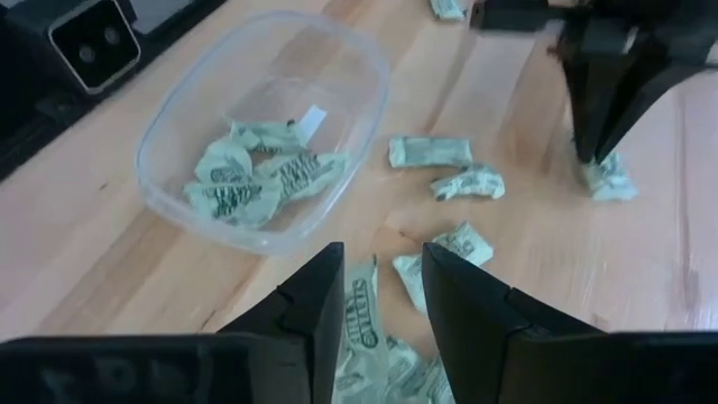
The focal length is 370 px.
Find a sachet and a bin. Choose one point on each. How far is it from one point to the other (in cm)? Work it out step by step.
Sachet: pixel (611, 178), depth ≈ 25.0 cm
Bin: pixel (157, 134), depth ≈ 21.8 cm
Offset across the image ≈ 29.7 cm
Depth offset = 25.0 - 21.8 = 3.2 cm
Total distance = √(offset across the image² + depth offset²) = √(29.7² + 3.2²) = 29.9 cm
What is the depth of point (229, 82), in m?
0.24
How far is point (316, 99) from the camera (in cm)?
25.1
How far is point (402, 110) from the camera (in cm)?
25.9
